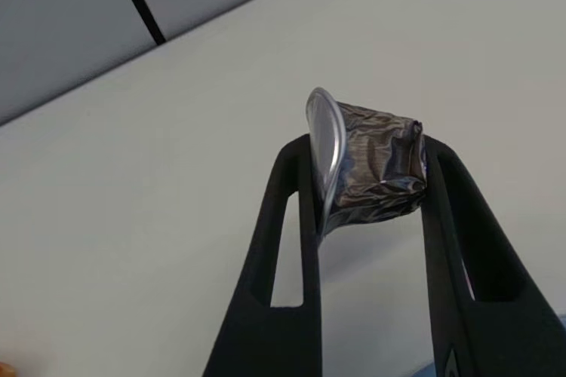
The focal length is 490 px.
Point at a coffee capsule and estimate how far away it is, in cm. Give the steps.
Pixel: (373, 170)
Endpoints: (313, 162), (423, 147)
Size in the image = √((423 - 313)² + (162 - 147)²) = 111 px
Physical size ≈ 2.5 cm
Distance = focal length · physical size / size in the image = 490 · 2.5 / 111 = 11.0 cm
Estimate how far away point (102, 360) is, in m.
0.157
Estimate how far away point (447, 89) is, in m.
0.192
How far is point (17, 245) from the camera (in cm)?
17.0
